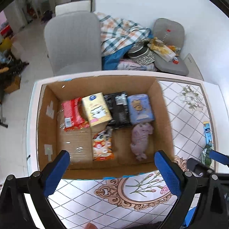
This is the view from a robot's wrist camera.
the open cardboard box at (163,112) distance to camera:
27.3 cm.
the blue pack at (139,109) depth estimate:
32.9 cm.
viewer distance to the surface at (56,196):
25.3 cm.
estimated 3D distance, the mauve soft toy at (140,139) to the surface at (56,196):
34.9 cm.
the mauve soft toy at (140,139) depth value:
29.1 cm.
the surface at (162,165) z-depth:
9.0 cm.
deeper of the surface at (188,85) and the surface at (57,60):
The surface at (57,60).
